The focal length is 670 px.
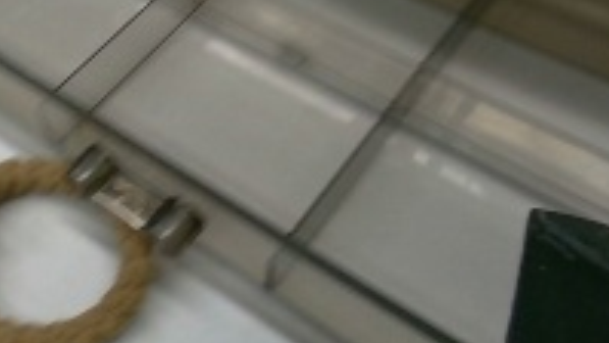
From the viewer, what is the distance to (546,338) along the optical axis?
95 mm

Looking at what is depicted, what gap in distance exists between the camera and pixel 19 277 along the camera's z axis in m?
0.153

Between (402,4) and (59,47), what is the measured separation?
0.107 metres

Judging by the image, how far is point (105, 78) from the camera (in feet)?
0.627

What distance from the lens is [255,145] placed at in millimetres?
182

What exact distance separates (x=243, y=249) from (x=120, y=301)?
30mm

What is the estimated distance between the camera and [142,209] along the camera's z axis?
0.151 meters

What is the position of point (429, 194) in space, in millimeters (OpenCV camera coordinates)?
(31, 6, 179)

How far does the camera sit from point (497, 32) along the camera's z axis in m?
0.213

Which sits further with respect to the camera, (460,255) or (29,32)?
(29,32)

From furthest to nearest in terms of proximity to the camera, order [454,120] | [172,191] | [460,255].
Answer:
[454,120] > [460,255] > [172,191]

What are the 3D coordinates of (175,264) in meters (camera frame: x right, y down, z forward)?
(-0.032, 0.023, 0.160)

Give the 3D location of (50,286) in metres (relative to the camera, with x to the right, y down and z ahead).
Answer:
(-0.061, 0.028, 0.153)

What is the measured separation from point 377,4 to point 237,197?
0.084 meters

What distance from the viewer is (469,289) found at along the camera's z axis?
0.165m

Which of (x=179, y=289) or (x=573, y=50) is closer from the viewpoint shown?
(x=179, y=289)

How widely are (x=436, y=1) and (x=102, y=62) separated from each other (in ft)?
0.340

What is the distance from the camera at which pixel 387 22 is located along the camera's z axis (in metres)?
0.213

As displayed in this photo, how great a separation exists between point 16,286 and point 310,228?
73mm

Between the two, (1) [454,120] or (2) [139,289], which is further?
(1) [454,120]

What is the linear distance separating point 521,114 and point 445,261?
5.3cm

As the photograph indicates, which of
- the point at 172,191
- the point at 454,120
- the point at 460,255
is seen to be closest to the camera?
the point at 172,191

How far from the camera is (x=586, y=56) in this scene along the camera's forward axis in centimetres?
20.5
